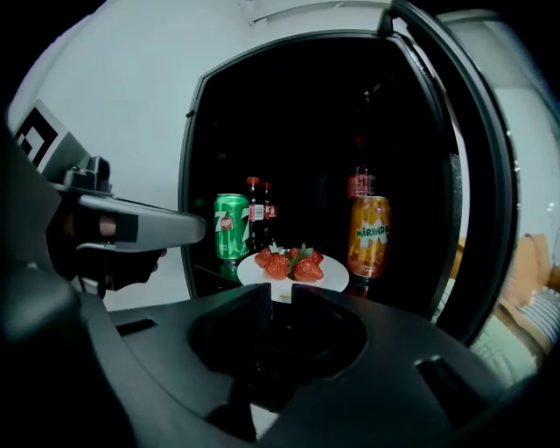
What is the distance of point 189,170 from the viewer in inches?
6.97

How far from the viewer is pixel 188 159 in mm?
173

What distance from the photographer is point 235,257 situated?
0.205m

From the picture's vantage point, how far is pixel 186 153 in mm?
172

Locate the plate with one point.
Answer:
(332,278)

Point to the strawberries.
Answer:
(284,263)

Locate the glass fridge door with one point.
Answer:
(472,174)

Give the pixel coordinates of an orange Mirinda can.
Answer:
[368,235]
